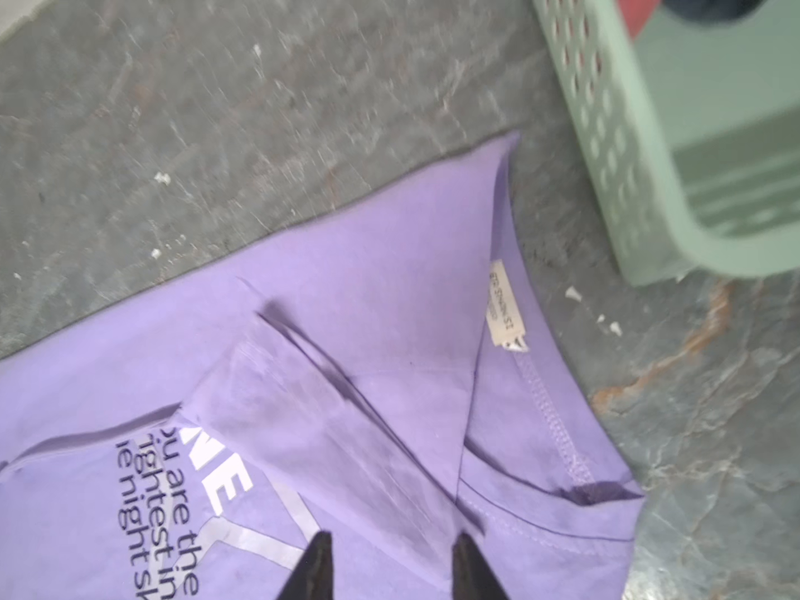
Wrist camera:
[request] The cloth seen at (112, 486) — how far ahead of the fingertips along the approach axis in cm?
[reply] roughly 13.3 centimeters
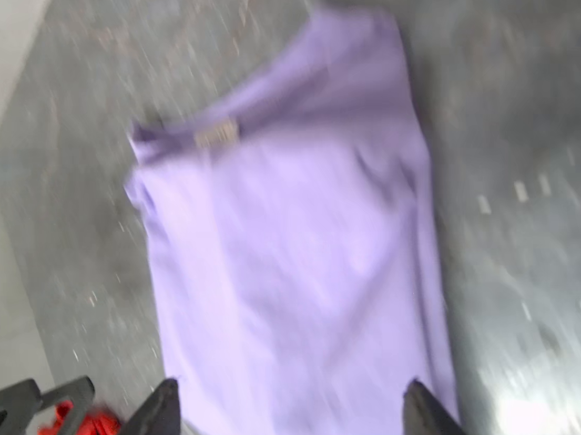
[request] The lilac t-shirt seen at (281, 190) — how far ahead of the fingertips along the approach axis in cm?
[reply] roughly 8.6 centimeters
